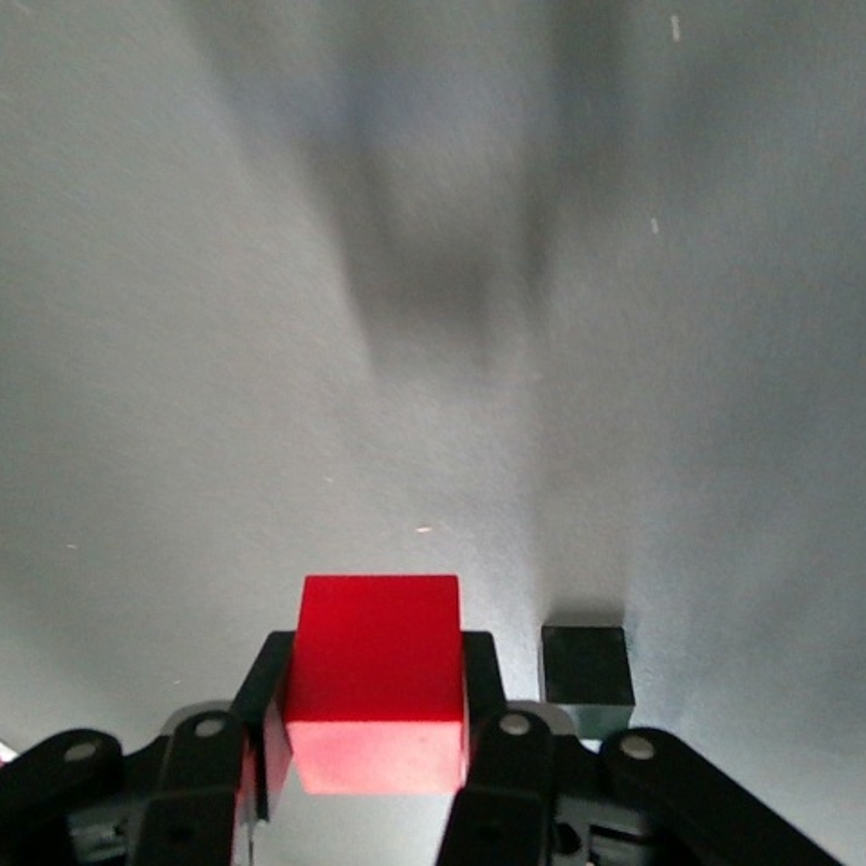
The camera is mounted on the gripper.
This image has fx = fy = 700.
Would moving the red cube at (376, 682) a bit to the left, as the camera sees it, bring it sideways closer to the black cube at (587, 664)? no
Sorting items by how far they are from the camera, farthest first, does the red cube at (376, 682) come after the black cube at (587, 664)? yes
Suppose a sound pulse were emitted from the camera. Which would it hit sooner, the red cube at (376, 682) or the black cube at (587, 664)? the red cube
Seen from the camera, which direction should I sweep my arm to get from the red cube at (376, 682) over to the black cube at (587, 664): left or right? right
